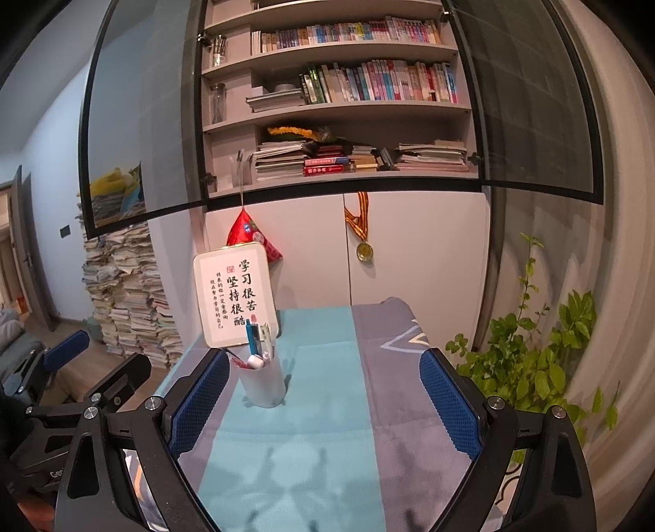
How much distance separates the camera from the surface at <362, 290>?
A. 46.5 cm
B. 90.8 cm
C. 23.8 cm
B
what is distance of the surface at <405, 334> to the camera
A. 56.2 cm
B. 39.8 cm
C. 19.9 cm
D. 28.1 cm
A
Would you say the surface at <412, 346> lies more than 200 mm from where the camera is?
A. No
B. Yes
B
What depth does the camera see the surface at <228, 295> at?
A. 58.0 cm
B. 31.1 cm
A
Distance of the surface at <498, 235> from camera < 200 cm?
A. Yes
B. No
A
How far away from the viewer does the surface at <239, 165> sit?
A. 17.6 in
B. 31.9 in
B
